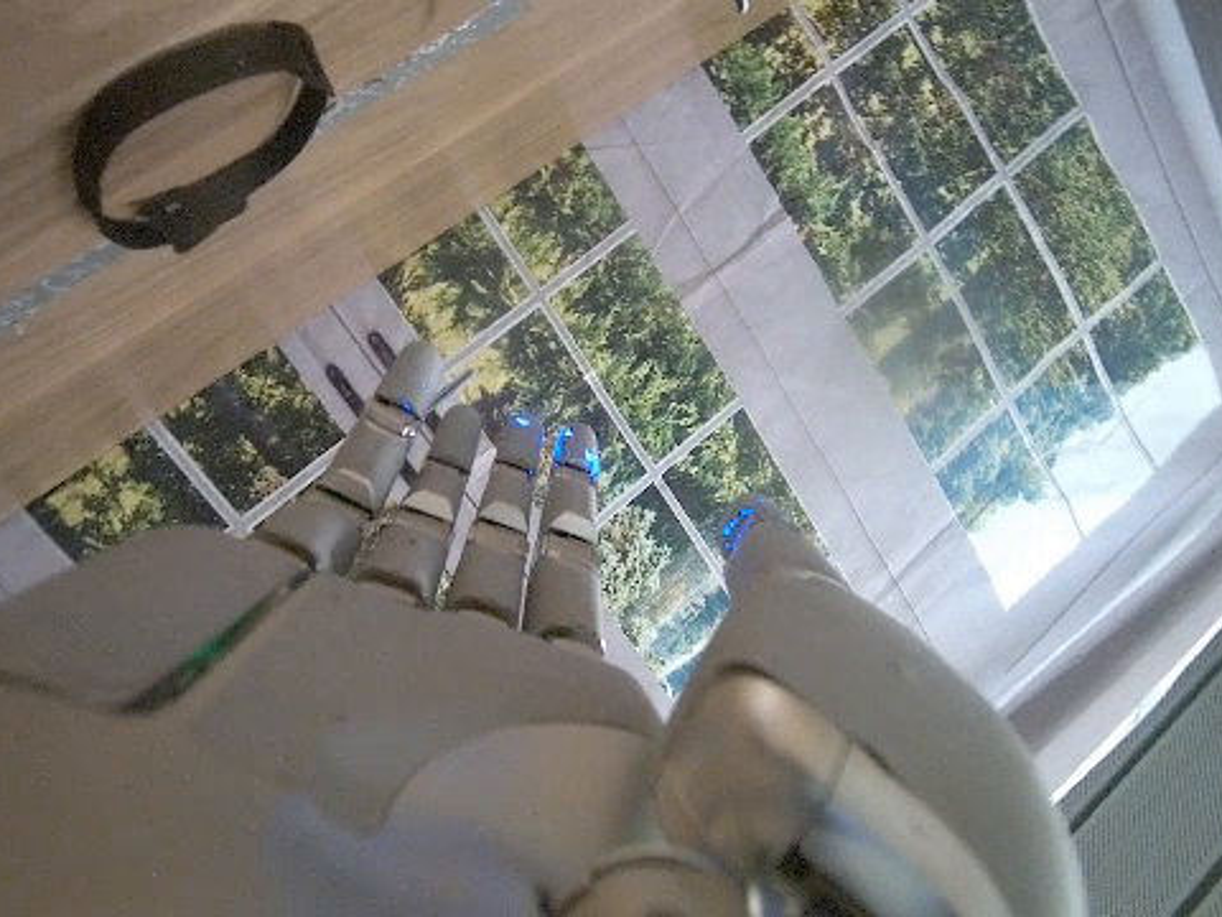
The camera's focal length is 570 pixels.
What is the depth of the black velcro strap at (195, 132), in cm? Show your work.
Real span ≈ 9.4 cm
Edge pixels: (88, 210), (314, 48)
Span in the image = √((314 − 88)² + (210 − 48)²) = 278 px
Depth = focal length × real span ÷ span in the image = 570 × 9.4 ÷ 278 = 19.3 cm
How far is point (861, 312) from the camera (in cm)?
60.4
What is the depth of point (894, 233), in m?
0.608
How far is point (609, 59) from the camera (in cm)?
39.5
